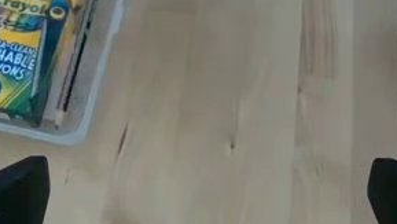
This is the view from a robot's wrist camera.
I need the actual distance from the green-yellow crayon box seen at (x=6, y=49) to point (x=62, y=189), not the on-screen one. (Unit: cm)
Around 11.6 centimeters
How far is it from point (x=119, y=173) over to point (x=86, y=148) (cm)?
Around 3.4 centimeters
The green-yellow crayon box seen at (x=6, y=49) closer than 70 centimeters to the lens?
Yep
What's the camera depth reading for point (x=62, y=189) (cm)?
Around 34.0 centimeters
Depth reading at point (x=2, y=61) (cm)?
Around 32.6 centimeters
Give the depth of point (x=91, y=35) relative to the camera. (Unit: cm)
Around 37.8 centimeters
